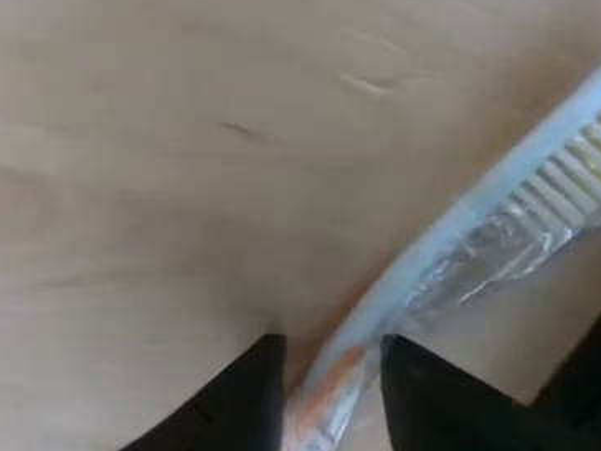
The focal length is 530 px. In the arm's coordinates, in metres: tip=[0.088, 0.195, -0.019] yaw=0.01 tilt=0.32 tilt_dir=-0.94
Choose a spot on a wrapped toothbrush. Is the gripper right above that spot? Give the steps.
Wrapped toothbrush: at (522, 212)
Going straight down, the gripper lands at: (327, 354)
Offset right in the image ≈ 0.030 m
Offset up in the image ≈ 0.034 m
Image right, in the arm's axes = (cos(yaw), sin(yaw)) = (cos(0.01), sin(0.01)) = (1.000, 0.010)
Image up, in the arm's axes = (-sin(yaw), cos(yaw)) = (-0.010, 1.000)
Move = offset right × image right + offset up × image up = 0.030 × (1.000, 0.010) + 0.034 × (-0.010, 1.000) = (0.030, 0.034) m
New position = tip + move = (0.088, 0.195) + (0.030, 0.034) = (0.118, 0.229) m
Length of the move = √(0.030² + 0.034²) = 0.045 m
Lined up (within 0.02 m)? 0.045 ≥ 0.02, so no
